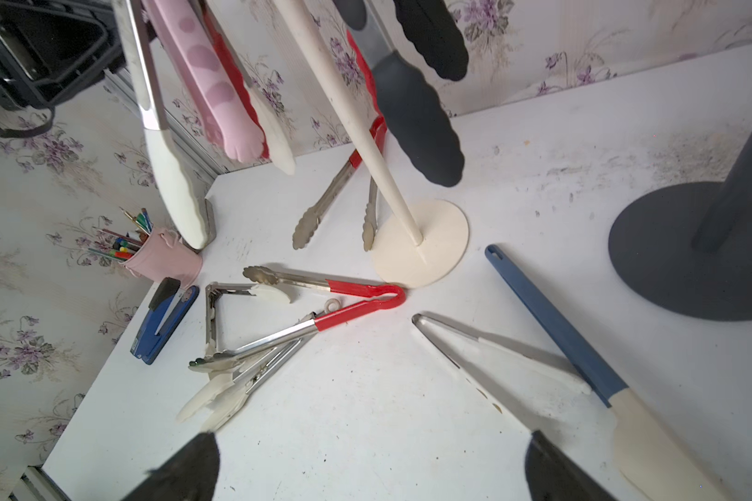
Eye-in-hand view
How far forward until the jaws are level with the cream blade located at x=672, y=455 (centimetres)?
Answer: The cream blade located at x=672, y=455: 7.0 centimetres.
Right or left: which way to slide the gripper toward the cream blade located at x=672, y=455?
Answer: Looks like right.
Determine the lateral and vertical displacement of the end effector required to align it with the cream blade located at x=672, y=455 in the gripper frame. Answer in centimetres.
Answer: Move the gripper 19.7 centimetres to the right and 9.8 centimetres down.
